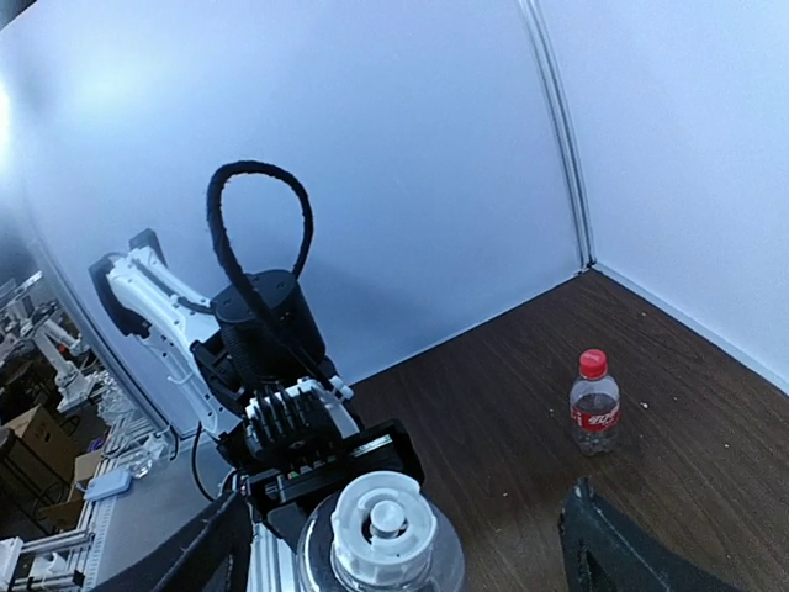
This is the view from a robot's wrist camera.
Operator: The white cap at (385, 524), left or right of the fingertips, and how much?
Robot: Left by 0.6 centimetres.
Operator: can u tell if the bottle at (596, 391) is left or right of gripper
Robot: Right.
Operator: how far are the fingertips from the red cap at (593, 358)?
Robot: Around 39.1 centimetres.
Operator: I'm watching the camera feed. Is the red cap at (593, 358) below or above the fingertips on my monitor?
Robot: Above.
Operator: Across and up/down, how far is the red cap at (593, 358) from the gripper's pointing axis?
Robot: Right by 20.9 centimetres / down by 14.7 centimetres.
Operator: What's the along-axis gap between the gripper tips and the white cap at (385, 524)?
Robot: Around 0.8 centimetres.
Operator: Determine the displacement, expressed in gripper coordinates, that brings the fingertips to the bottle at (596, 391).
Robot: Right by 22.0 centimetres / down by 18.9 centimetres / forward by 29.0 centimetres.
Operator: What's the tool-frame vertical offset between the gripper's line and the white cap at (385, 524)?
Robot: Down by 1.5 centimetres.
